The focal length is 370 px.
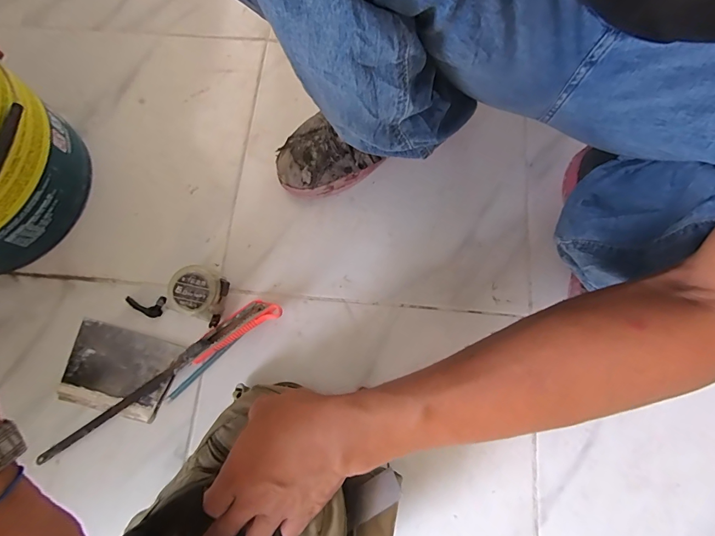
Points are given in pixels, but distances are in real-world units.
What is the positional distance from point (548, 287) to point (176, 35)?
661 mm

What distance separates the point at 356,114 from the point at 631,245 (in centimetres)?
27.4

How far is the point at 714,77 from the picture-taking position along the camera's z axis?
9.33 inches

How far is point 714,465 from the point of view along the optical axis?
394mm

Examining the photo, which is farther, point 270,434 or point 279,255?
point 279,255

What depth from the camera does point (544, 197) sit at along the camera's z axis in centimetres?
49.3

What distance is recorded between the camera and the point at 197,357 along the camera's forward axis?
44.6 centimetres

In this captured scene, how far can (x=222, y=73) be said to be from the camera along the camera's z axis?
56.8 centimetres

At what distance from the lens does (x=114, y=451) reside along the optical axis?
42.6 centimetres

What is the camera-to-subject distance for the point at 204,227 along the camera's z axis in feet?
1.658

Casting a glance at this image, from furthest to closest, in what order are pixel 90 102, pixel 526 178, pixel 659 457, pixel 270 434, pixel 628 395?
pixel 90 102, pixel 526 178, pixel 659 457, pixel 270 434, pixel 628 395

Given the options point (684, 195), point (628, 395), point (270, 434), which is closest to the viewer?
point (628, 395)

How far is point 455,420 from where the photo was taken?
0.229m

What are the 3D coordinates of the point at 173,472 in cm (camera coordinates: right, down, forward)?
(-21.3, 23.7, 42.9)

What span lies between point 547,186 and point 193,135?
1.637 ft

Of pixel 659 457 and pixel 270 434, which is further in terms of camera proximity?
pixel 659 457

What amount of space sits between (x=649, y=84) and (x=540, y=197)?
22.2 cm

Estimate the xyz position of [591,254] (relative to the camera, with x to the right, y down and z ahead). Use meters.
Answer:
(0.226, -0.013, 0.351)

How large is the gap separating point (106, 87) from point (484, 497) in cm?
74.7

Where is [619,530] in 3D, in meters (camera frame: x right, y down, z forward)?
(0.281, 0.282, 0.386)

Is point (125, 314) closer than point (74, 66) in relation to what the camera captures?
Yes

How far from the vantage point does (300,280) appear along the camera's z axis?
48.1cm

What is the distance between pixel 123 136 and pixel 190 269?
0.251m
